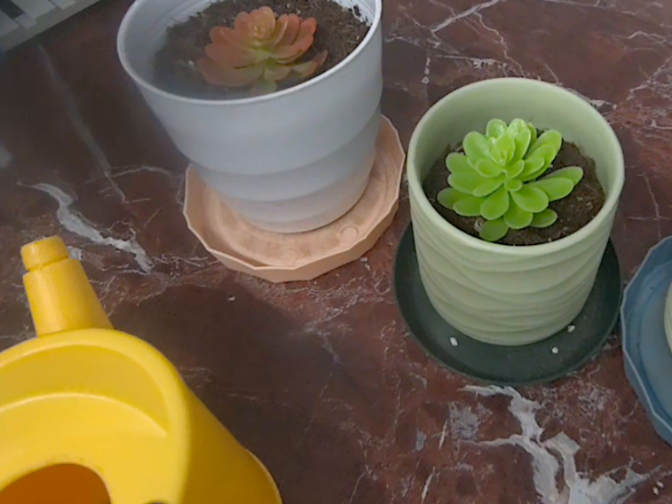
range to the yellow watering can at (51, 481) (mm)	217
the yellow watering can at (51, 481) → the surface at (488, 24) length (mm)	399
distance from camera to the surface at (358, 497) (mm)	300
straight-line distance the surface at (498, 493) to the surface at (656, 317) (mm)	122
